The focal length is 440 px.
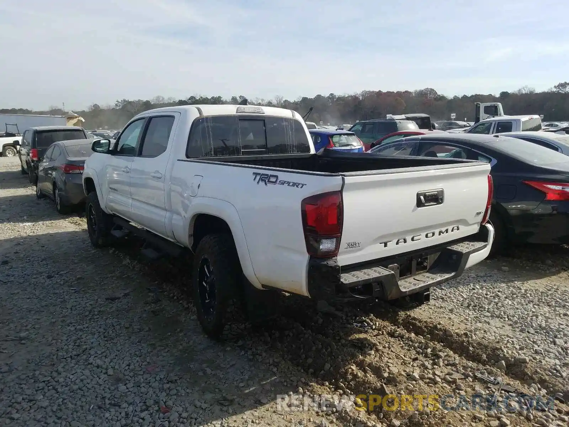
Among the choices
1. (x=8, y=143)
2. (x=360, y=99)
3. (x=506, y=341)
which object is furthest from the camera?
(x=360, y=99)

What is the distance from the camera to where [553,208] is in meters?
5.18

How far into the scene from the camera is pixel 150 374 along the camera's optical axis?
3.44m

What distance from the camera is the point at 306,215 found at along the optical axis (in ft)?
9.26

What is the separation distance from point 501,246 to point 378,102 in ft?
159

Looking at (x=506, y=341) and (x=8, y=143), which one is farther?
(x=8, y=143)

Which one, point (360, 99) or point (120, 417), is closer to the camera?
point (120, 417)

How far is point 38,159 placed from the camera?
12.8 meters

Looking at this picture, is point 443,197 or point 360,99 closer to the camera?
point 443,197

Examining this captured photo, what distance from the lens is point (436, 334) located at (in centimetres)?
392

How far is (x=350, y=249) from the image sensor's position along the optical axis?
2928mm

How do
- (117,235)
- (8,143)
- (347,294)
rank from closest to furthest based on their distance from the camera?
(347,294), (117,235), (8,143)

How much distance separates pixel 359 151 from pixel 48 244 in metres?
9.20

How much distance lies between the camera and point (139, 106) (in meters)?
42.5

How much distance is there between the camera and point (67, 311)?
15.2 ft

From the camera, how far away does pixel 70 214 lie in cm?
984

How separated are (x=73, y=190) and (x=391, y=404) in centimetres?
813

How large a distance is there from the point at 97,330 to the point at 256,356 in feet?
5.34

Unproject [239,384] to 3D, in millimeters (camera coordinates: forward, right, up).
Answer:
(3312, -338, -1280)

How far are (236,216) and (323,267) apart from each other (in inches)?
36.0

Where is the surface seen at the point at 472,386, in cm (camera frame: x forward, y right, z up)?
(319, 136, -125)

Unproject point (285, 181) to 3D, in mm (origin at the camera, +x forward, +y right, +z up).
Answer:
(3023, 6, 220)

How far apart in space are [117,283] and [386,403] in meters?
3.72
